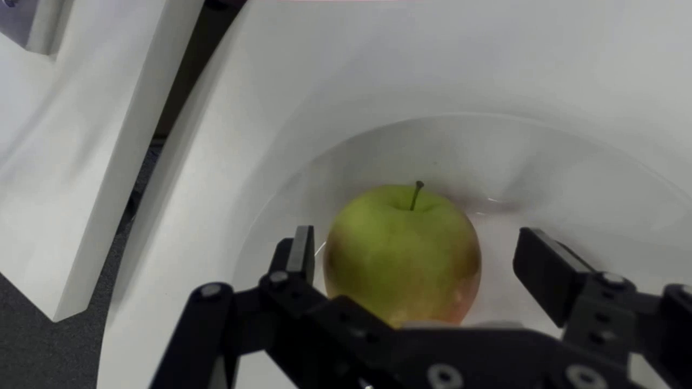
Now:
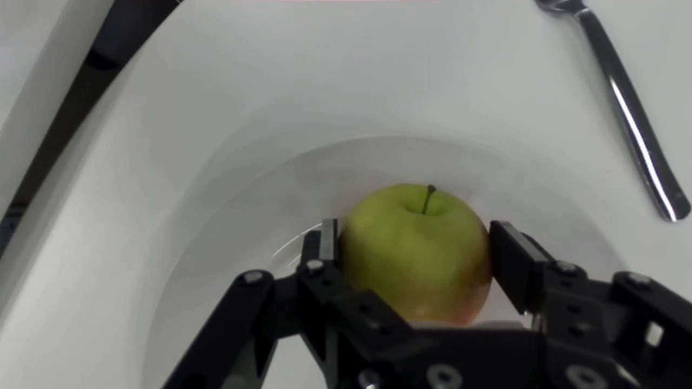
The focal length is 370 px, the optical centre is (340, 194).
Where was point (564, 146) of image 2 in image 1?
out of view
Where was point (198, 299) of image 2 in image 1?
hidden
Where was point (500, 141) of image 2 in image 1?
[671, 116]
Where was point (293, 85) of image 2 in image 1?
[407, 38]
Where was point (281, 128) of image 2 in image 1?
[390, 88]
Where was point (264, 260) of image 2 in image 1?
hidden
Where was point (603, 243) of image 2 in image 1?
out of view
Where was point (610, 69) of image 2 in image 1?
out of view
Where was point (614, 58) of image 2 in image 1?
out of view
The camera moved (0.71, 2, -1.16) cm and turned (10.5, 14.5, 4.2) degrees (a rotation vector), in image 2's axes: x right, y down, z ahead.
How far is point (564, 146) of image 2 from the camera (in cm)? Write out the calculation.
Match in image 1: out of view, so can't triangulate
Depth by eye ≈ 20.6 cm
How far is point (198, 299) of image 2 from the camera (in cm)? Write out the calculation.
Match in image 1: hidden, so can't triangulate
Depth by eye ≈ 20.5 cm
